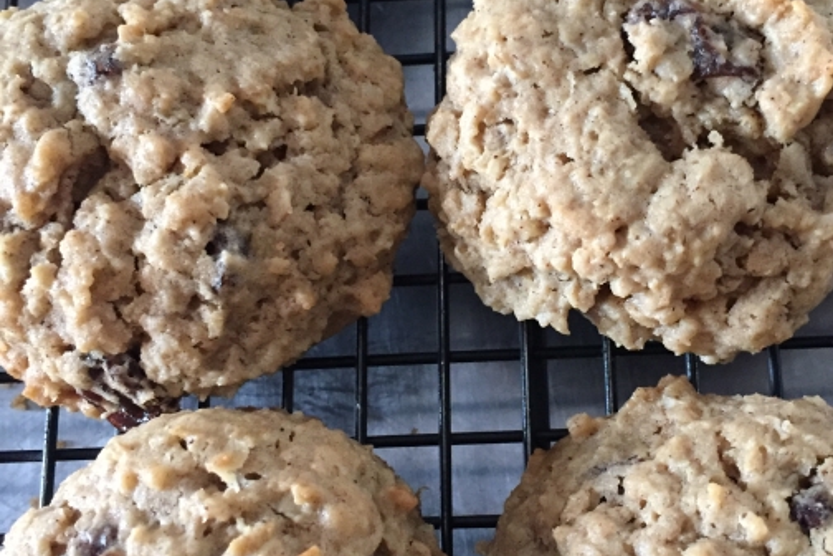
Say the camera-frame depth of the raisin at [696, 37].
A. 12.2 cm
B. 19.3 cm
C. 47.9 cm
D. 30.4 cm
B
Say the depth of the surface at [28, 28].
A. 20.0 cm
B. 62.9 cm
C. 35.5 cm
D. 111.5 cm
A
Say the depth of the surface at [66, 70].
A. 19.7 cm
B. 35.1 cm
A
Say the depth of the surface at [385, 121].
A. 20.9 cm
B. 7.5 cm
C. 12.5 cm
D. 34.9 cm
A
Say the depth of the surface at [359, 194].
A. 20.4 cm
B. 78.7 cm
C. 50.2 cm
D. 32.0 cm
A
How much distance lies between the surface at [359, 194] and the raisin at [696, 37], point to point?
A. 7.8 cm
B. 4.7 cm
B
